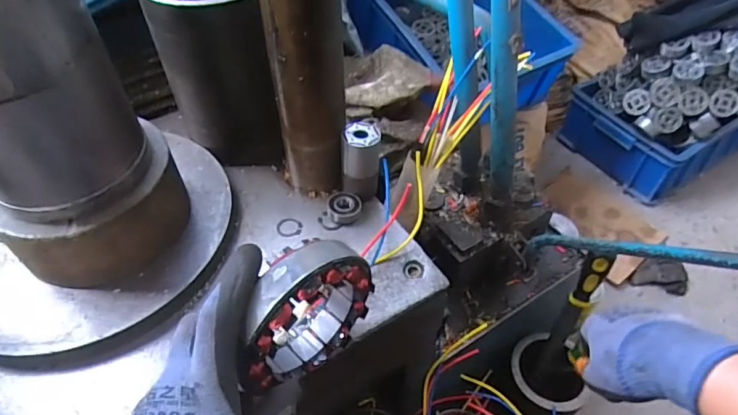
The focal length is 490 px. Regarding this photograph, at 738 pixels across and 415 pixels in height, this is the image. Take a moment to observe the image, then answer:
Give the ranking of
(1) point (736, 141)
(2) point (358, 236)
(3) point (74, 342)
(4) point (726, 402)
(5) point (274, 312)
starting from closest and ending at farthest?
(5) point (274, 312)
(4) point (726, 402)
(3) point (74, 342)
(2) point (358, 236)
(1) point (736, 141)

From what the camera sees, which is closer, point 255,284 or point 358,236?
point 255,284

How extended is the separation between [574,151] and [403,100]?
0.670 meters

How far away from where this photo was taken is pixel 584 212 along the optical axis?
3.520 feet

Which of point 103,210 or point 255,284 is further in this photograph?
point 103,210

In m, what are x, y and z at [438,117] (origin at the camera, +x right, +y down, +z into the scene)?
(0.077, -0.101, 0.543)

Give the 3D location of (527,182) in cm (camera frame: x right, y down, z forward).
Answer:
(21.0, -3.3, 64.4)

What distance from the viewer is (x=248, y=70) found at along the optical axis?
0.450 m

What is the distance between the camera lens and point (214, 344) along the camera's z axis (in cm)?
28.2

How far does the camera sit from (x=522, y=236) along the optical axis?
59.1 centimetres

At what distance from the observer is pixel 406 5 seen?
1.018 meters

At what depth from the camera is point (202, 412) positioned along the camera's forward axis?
26.8 centimetres

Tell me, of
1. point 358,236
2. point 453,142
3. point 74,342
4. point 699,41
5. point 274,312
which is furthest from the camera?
point 699,41

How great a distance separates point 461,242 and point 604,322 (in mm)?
179

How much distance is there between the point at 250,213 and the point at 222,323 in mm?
220

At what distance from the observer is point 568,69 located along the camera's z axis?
1294 millimetres

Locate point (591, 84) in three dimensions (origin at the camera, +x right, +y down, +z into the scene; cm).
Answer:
(53.2, -29.3, 116.0)

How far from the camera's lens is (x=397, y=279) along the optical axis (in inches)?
17.43

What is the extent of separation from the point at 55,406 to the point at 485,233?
455 mm

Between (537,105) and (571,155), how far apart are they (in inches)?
10.29

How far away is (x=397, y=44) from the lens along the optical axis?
3.008 ft

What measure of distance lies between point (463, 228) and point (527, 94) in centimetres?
50.2

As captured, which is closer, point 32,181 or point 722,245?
point 32,181
